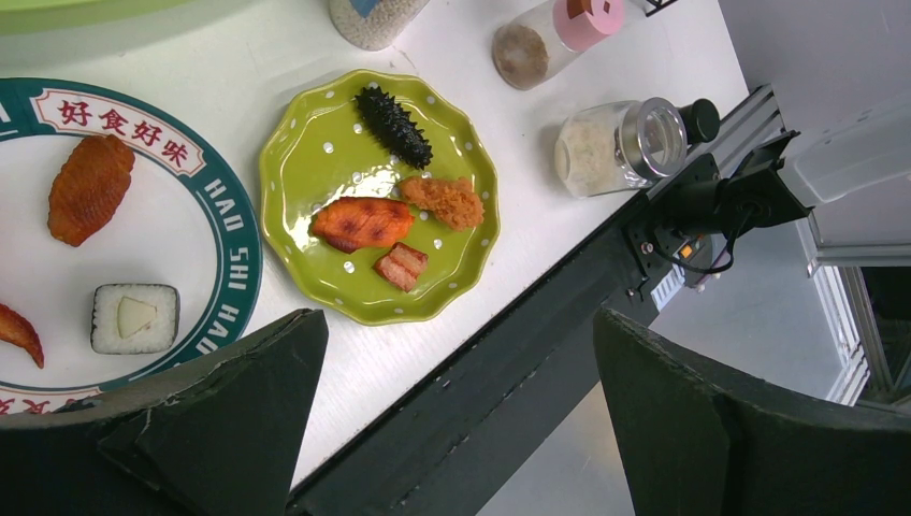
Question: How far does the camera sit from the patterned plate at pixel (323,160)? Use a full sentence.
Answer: Seen from the camera, the patterned plate at pixel (323,160) lies at a depth of 34.6 centimeters.

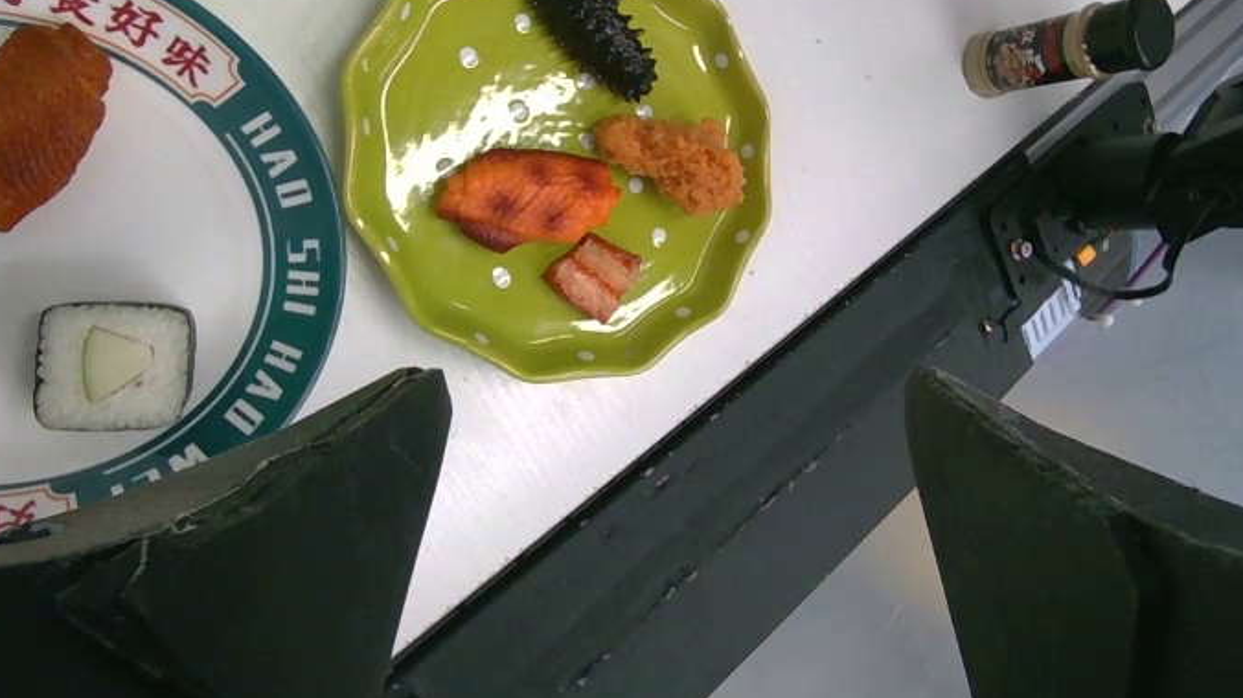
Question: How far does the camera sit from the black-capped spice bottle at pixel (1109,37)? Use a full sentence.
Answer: Seen from the camera, the black-capped spice bottle at pixel (1109,37) lies at a depth of 41.0 centimeters.

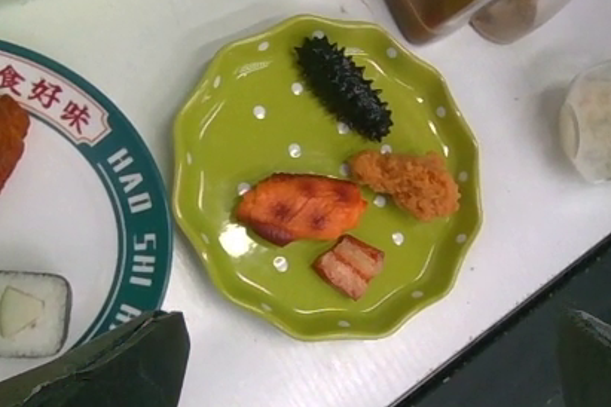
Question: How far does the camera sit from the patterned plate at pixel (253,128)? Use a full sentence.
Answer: Seen from the camera, the patterned plate at pixel (253,128) lies at a depth of 37.8 centimeters.

